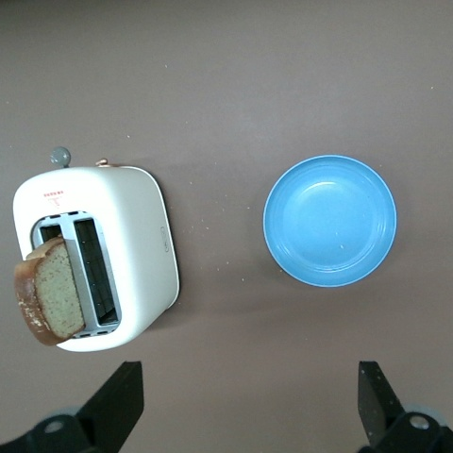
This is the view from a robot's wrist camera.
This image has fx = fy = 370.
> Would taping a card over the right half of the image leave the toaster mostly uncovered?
yes
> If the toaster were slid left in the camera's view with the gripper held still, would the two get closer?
no
